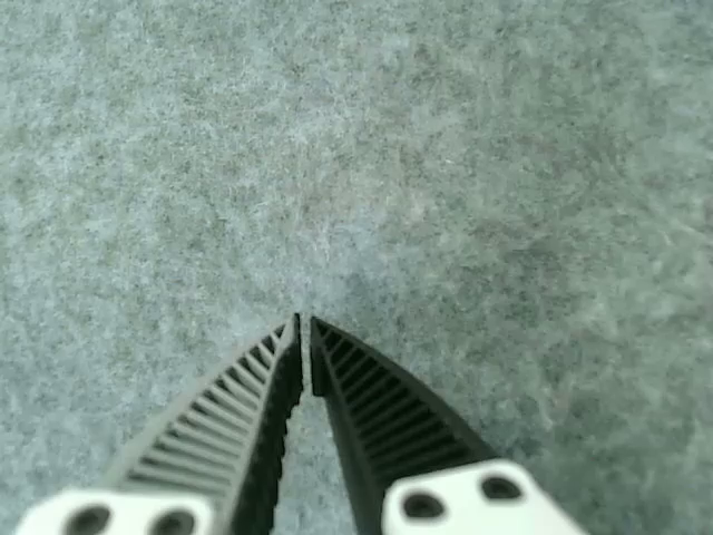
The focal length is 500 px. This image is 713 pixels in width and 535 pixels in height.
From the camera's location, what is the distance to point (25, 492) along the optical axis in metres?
0.152

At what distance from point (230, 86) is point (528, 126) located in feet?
0.325

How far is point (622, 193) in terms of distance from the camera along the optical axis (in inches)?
5.96

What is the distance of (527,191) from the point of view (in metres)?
0.154

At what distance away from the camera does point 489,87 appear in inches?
6.38

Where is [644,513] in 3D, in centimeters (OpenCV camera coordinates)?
(7.7, 6.5, 13.4)

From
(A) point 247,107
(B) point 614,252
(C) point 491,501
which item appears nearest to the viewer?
(C) point 491,501

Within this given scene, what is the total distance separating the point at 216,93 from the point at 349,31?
49 mm

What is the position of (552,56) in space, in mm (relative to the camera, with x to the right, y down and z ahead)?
(63, -68, 162)

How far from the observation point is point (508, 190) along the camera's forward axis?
0.508 ft

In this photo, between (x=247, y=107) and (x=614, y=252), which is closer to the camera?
(x=614, y=252)

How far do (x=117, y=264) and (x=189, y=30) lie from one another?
85 mm

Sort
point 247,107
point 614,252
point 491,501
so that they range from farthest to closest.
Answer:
1. point 247,107
2. point 614,252
3. point 491,501

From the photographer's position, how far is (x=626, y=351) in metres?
0.142

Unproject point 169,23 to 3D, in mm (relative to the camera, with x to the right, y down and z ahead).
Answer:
(-65, -86, 178)

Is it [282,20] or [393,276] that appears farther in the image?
[282,20]

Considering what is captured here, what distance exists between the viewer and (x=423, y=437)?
3.54 inches

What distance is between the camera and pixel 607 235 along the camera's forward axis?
0.490 ft

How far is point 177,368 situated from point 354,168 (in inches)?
3.26

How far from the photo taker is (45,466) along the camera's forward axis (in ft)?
0.501

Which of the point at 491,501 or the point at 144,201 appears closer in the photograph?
the point at 491,501

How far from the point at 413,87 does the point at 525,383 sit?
0.324 ft

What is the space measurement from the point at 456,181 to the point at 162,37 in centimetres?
11.5
